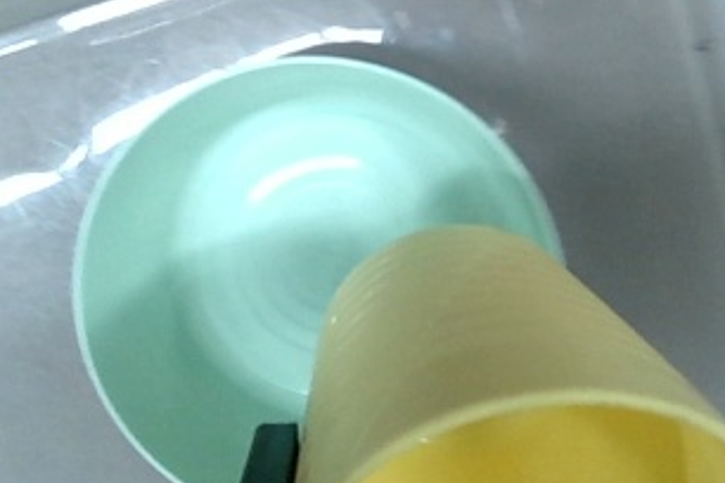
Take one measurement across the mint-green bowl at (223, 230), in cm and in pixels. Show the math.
True span: about 12.0 cm
Edges: (95, 382), (460, 106)
Span in the image = sqrt((460 - 95)^2 + (382 - 106)^2) = 458 px
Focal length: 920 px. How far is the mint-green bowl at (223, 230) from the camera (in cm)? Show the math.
Depth = focal length * true span / span in the image = 920 * 12.0 / 458 = 24.1 cm
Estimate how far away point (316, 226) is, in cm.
26.3
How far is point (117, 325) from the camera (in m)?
0.250
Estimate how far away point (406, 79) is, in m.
0.234
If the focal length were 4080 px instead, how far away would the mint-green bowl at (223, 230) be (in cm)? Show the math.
Depth = focal length * true span / span in the image = 4080 * 12.0 / 458 = 106.9 cm
